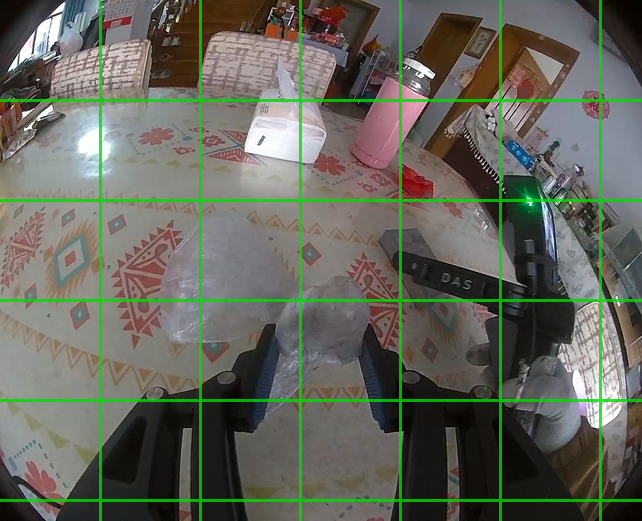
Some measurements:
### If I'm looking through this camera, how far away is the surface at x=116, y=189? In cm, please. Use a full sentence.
The distance from the camera to the surface at x=116, y=189 is 18.5 centimeters.

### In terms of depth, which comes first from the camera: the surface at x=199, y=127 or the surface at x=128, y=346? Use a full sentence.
Of the surface at x=199, y=127 and the surface at x=128, y=346, the shallower in depth is the surface at x=128, y=346.

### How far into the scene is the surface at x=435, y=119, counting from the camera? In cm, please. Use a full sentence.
The depth of the surface at x=435, y=119 is 222.3 centimeters.

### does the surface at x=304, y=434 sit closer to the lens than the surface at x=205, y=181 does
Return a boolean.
True

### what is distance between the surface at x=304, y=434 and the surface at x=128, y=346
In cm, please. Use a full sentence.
The surface at x=304, y=434 and the surface at x=128, y=346 sit about 13.4 centimeters from each other.

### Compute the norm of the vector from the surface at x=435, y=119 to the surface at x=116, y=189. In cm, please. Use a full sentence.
The real-world distance between the surface at x=435, y=119 and the surface at x=116, y=189 is approximately 300.7 centimeters.

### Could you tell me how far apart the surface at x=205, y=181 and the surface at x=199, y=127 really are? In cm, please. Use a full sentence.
The actual distance between the surface at x=205, y=181 and the surface at x=199, y=127 is close to 13.9 centimeters.

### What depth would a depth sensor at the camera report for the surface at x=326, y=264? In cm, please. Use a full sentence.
In this image, the depth of the surface at x=326, y=264 is roughly 22.3 centimeters.

